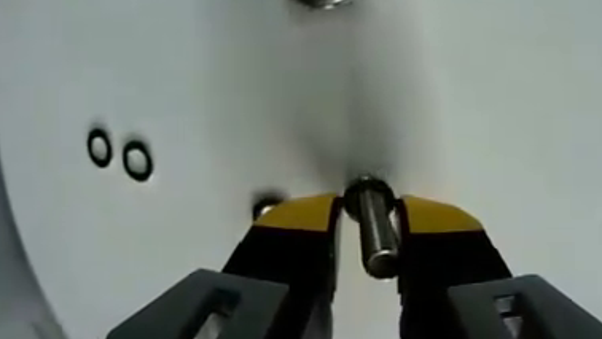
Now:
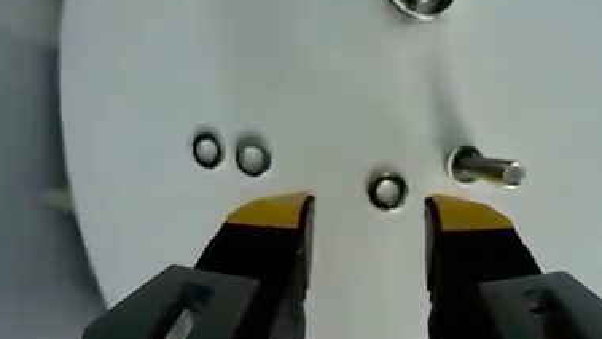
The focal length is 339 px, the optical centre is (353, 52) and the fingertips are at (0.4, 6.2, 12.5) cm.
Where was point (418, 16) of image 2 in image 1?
[321, 3]
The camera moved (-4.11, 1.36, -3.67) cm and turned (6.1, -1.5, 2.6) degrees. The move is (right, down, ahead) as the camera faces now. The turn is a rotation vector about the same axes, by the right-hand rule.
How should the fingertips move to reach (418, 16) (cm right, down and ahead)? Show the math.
Match in image 1: (321, 3)
Lens distortion: small
With the camera's turn undone = (321, 3) rotated by (-6.1, 1.5, -2.6) degrees = (329, 41)
Disparity in x = 329 - 418 = -89 px
Pixels from centre = 329 - 353 = -24 px
Depth = (focal length · move right - pixels from centre · move ahead) / disparity = (339 · (-4.11) - (-24) · (-3.67)) / (-89) = (-1393.29 - 88.08) / (-89) = -1481.37 / (-89) = 16.6 cm
Right of the camera = (x - centre x) · depth / focal length = (418 - 353) · 16.6 / 339 = 3.2 cm
Down from the camera = (y - centre y) · depth / focal length = (16 - 52) · 16.6 / 339 = -1.8 cm
From the fingertips = (right, down, depth) - fingertips = (3.2, -1.8, 16.6) - (0.4, 6.2, 12.5) = (2.8, -8.0, 4.1) cm
Between the fingers? no
